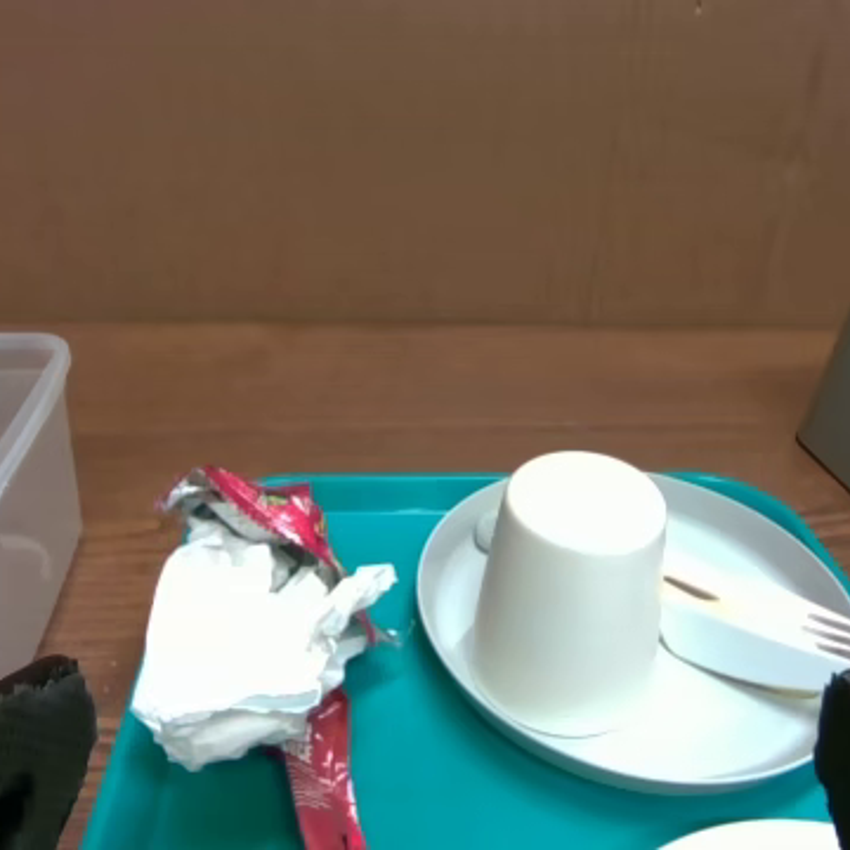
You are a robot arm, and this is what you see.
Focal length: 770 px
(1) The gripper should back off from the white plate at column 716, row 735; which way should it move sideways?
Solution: left
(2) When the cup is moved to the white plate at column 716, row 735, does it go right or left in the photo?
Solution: right
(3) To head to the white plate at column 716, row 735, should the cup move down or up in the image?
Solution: down
